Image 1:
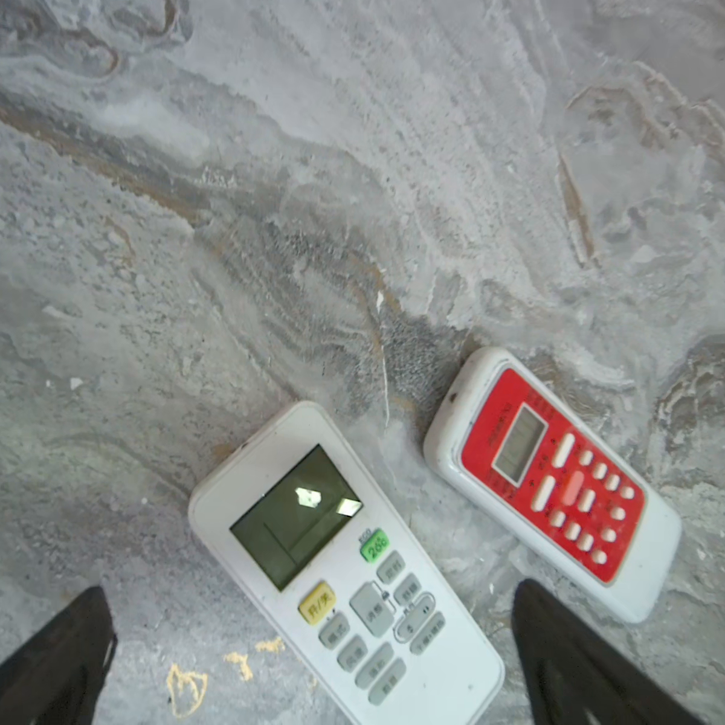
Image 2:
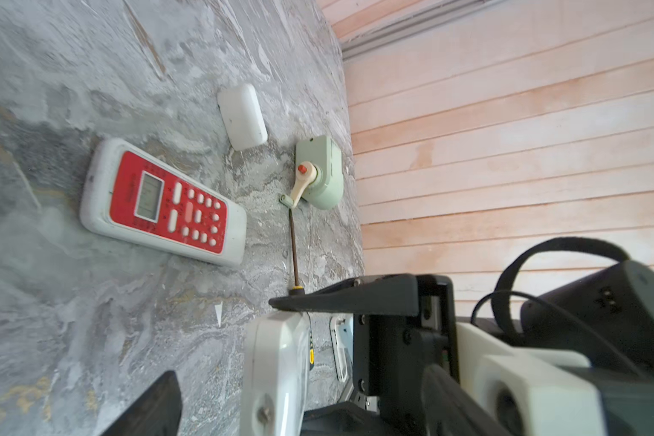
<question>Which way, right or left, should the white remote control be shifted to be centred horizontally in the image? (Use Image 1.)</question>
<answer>Left.</answer>
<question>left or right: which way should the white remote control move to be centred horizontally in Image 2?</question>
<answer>Right.</answer>
